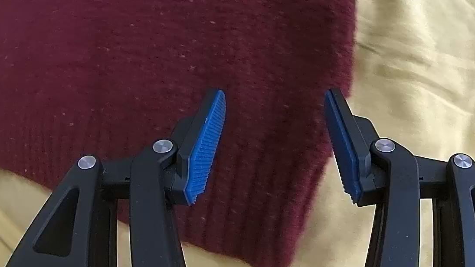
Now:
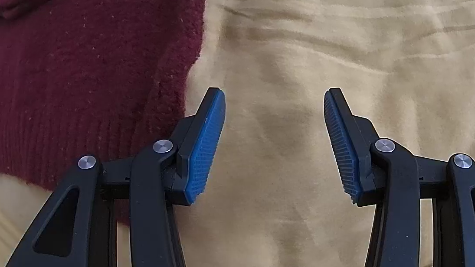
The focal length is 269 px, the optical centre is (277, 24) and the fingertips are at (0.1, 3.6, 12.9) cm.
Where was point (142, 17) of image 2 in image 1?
[261, 33]
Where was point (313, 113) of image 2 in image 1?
[431, 145]
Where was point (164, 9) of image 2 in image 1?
[296, 31]
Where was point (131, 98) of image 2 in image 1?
[257, 127]
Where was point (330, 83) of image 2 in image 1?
[440, 121]
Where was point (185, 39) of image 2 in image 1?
[344, 76]
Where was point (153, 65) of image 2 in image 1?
[286, 93]
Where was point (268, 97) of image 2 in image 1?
[396, 131]
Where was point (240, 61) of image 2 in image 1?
[367, 95]
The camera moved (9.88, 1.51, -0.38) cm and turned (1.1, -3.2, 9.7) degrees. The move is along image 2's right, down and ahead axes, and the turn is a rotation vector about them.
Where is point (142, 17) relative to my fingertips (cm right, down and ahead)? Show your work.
Same point in image 1: (261, 33)
Lens distortion: too large to triangulate
Depth by eye ≈ 17.6 cm
Right of the camera ≈ -9.7 cm
Down from the camera ≈ -0.6 cm
Offset = (right, down, depth) - fingertips = (-9.7, -0.6, 17.6) - (0.1, 3.6, 12.9) = (-9.8, -4.2, 4.7) cm
Between the fingers? no
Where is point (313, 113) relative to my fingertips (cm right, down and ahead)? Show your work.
Same point in image 1: (431, 145)
Lens distortion: too large to triangulate
Depth by eye ≈ 13.7 cm
Right of the camera ≈ 2.0 cm
Down from the camera ≈ 4.7 cm
Offset = (right, down, depth) - fingertips = (2.0, 4.7, 13.7) - (0.1, 3.6, 12.9) = (1.9, 1.1, 0.8) cm
Between the fingers? maybe
